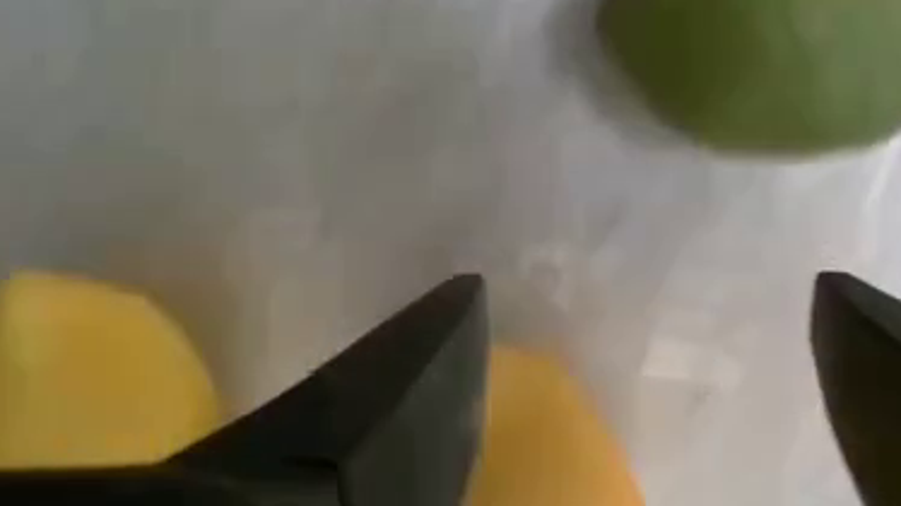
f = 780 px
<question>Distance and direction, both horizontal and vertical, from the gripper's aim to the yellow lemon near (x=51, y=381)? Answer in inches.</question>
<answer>3.2 to the left and 0.3 down</answer>
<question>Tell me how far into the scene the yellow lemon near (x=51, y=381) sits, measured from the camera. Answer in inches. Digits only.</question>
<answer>4.1</answer>
